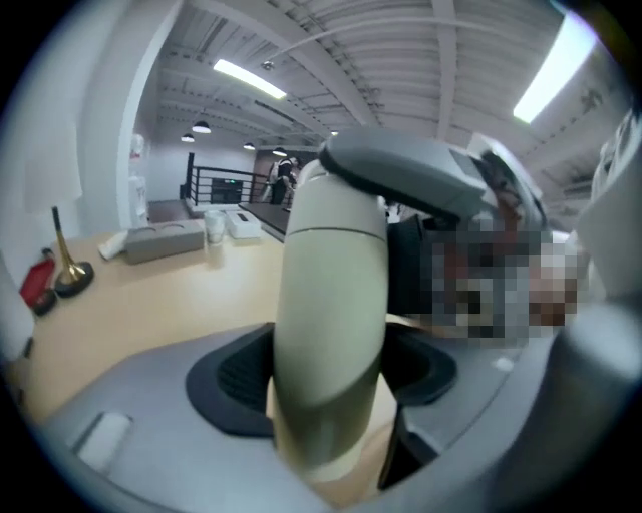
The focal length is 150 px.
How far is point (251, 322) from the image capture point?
0.28 m

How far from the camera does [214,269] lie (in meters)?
0.38

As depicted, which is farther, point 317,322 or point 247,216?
point 247,216

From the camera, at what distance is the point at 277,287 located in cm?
39.9

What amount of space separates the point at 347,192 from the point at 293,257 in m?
0.04

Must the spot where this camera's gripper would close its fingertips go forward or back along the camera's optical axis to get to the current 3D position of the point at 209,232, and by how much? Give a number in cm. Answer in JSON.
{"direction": "forward", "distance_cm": 33.3}

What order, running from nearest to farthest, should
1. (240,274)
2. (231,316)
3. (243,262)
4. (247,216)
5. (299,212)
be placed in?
(299,212)
(231,316)
(240,274)
(243,262)
(247,216)

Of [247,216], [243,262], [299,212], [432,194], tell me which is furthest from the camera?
[247,216]

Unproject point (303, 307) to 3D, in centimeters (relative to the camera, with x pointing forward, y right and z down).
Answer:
(6.6, -0.9, 2.6)

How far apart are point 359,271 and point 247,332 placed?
6.5cm

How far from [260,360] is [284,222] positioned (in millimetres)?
920

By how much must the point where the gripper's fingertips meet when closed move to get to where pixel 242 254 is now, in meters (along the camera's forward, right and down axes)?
(0.375, -0.283, -0.035)

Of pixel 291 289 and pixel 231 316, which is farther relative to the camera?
pixel 231 316

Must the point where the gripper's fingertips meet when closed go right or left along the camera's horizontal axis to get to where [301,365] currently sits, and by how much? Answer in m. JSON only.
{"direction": "left", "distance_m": 0.018}

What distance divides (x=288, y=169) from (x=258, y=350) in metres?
3.00

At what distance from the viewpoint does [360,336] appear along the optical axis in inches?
2.50

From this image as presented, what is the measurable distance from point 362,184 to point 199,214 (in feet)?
11.48

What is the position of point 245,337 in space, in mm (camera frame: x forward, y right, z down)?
(63, -37, 43)

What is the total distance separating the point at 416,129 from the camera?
2390 millimetres

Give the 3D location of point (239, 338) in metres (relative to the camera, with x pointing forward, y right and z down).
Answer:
(0.060, -0.039, 0.042)

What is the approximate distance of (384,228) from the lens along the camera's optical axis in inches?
3.12

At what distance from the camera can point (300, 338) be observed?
64 millimetres

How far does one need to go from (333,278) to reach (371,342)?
0.126ft

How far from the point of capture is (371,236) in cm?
7.1

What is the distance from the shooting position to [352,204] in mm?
71

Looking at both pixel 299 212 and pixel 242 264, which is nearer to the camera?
pixel 299 212

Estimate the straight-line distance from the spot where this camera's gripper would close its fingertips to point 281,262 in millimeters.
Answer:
438
